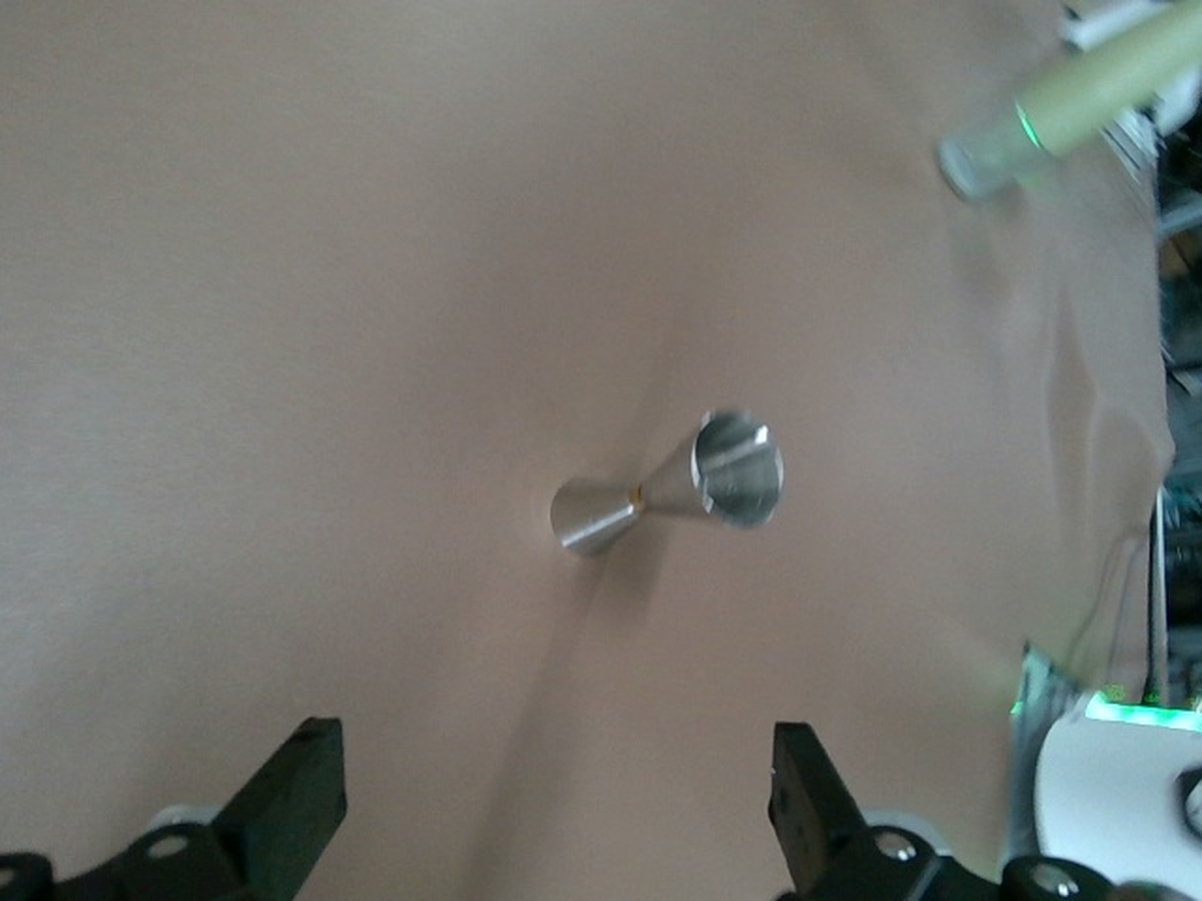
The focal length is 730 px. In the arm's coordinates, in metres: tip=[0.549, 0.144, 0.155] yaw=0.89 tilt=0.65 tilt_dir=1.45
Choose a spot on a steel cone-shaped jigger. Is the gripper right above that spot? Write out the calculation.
Steel cone-shaped jigger: at (724, 473)
Going straight down, the gripper lands at: (370, 694)
Offset right in the image ~ 0.119 m
Offset up in the image ~ 0.088 m
Image right, in the arm's axes = (cos(yaw), sin(yaw)) = (cos(0.89), sin(0.89)) = (0.629, 0.777)
Image up, in the arm's axes = (-sin(yaw), cos(yaw)) = (-0.777, 0.629)
Move = offset right * image right + offset up * image up = 0.119 * (0.629, 0.777) + 0.088 * (-0.777, 0.629) = (0.006, 0.148) m
Goal = tip + move = (0.549, 0.144) + (0.006, 0.148) = (0.555, 0.292) m
Distance to move = sqrt(0.006**2 + 0.148**2) = 0.148 m
Lined up (within 0.02 m)? 0.148 >= 0.02, so no
